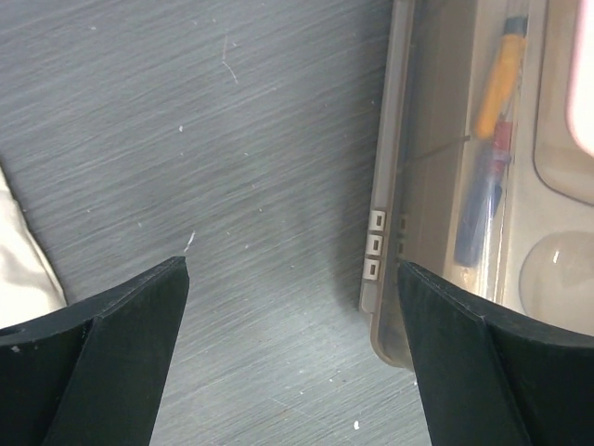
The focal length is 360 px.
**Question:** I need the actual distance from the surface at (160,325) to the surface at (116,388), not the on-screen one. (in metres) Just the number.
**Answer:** 0.029

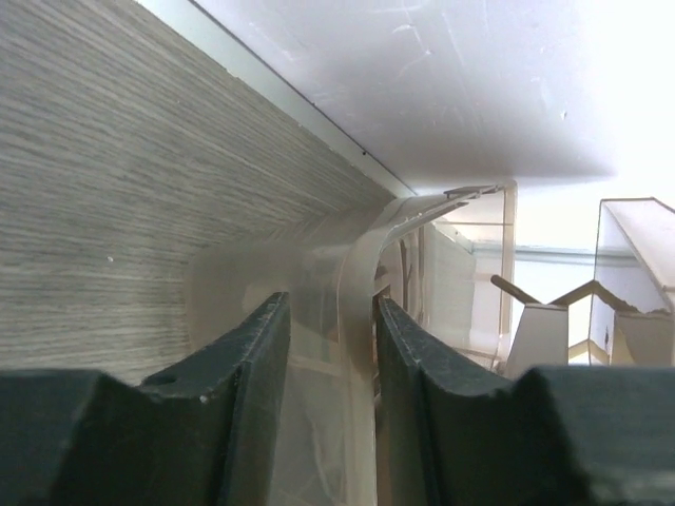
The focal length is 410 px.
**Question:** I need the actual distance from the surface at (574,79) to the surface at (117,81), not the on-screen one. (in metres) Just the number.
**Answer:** 0.250

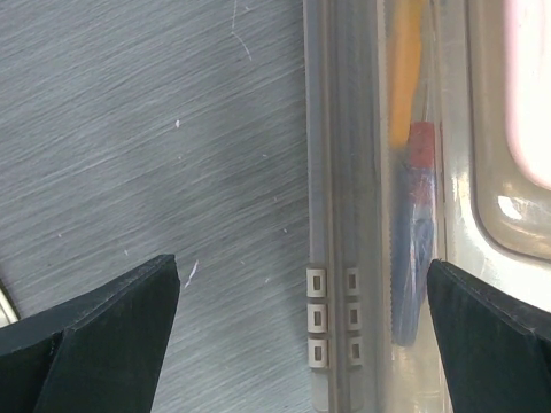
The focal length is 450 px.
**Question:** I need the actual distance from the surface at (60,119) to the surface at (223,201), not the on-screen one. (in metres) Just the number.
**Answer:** 0.149

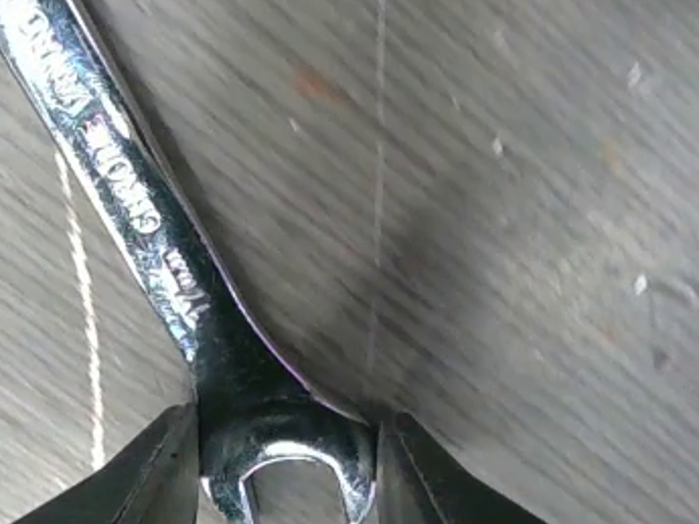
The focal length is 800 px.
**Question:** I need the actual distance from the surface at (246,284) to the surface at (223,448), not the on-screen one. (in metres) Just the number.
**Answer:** 0.031

